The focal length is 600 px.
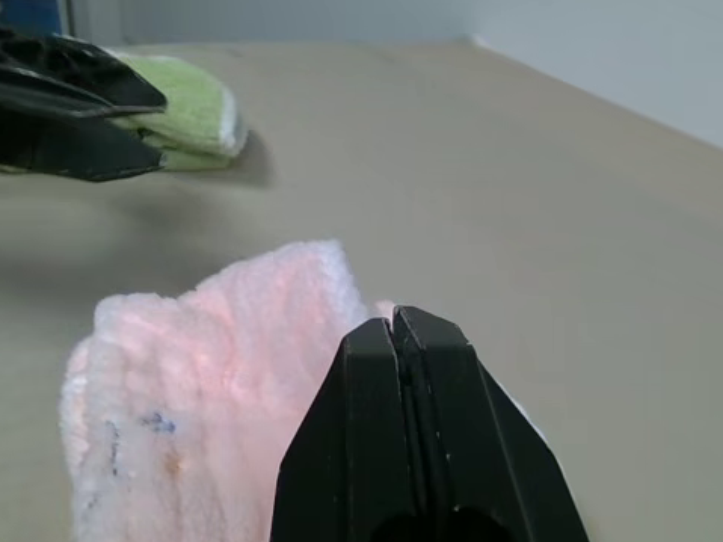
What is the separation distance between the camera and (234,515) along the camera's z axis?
0.494 feet

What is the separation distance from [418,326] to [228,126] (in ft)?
1.130

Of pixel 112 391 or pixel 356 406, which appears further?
pixel 112 391

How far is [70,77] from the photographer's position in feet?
0.605

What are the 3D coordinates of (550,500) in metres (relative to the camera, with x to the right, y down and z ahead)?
(0.020, 0.024, 0.062)

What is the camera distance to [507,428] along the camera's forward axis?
0.223ft

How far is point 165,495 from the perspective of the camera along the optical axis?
150mm

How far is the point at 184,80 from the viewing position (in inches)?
16.46

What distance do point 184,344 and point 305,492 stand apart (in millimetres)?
148

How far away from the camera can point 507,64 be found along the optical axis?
80.3cm

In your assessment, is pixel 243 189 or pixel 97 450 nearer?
pixel 97 450

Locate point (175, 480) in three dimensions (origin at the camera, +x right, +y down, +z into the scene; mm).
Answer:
(-50, 56, 155)

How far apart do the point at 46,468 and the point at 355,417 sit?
0.561 feet

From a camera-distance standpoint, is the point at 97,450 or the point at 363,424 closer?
the point at 363,424

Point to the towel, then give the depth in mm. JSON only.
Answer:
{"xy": [193, 390], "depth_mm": 186}

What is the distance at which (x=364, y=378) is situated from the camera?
0.072m

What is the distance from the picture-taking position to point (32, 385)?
8.65 inches
